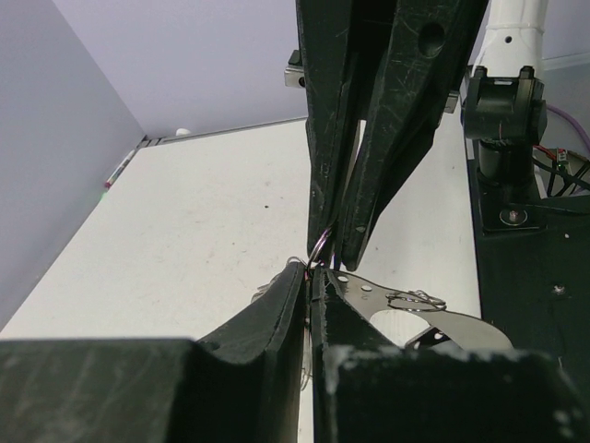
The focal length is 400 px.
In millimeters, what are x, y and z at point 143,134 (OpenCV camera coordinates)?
(-374, -216, 1020)

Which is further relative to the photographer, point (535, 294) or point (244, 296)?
point (244, 296)

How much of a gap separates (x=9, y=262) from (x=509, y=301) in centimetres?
78.0

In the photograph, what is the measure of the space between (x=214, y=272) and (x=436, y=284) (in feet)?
1.01

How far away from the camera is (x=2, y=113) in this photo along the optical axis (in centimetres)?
71.5

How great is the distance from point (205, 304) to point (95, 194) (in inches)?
19.36

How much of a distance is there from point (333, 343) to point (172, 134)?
1.00 meters

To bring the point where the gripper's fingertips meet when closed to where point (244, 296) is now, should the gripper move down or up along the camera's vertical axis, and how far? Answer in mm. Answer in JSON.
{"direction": "down", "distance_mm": 80}

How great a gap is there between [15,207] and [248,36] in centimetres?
52.0

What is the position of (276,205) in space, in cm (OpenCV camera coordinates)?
(-2.8, -2.5, 63.6)

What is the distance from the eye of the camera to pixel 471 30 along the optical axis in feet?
0.42

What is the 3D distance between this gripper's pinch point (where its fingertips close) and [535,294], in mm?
343

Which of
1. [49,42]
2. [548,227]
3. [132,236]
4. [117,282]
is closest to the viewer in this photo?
[548,227]

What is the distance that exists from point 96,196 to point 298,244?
54.9 centimetres

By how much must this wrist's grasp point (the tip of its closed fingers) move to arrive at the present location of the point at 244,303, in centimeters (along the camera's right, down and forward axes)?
(-7.0, 8.6, 37.0)

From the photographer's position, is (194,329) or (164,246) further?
(164,246)

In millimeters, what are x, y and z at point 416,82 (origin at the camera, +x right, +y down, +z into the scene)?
(38, -44, 123)

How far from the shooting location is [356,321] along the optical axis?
0.294 ft

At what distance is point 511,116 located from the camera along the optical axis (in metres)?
0.40

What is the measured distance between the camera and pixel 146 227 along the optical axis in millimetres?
717

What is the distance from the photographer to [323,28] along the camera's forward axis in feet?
0.42

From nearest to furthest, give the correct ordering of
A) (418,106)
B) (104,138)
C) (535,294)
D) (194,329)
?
(418,106) < (535,294) < (194,329) < (104,138)

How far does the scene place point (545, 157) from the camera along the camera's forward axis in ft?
1.68

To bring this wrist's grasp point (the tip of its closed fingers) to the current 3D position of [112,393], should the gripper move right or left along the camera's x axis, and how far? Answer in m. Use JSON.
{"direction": "left", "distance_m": 0.020}

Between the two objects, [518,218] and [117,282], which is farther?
[117,282]

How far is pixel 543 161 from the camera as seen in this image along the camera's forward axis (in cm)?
50.7

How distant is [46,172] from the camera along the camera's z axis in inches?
30.94
